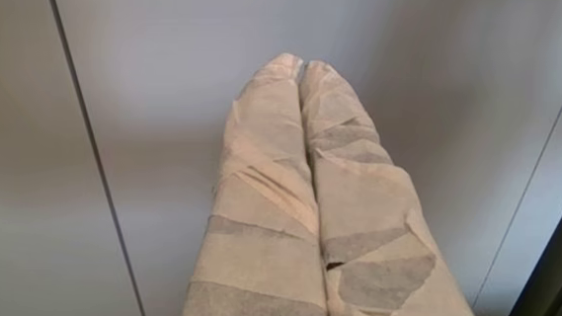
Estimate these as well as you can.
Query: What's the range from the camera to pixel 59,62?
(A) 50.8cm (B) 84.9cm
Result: (A) 50.8cm
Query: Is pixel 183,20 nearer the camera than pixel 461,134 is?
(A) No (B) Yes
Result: (B) Yes
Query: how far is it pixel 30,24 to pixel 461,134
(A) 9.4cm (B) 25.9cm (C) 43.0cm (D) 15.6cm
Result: (C) 43.0cm
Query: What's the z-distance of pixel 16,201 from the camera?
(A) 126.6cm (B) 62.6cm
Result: (B) 62.6cm
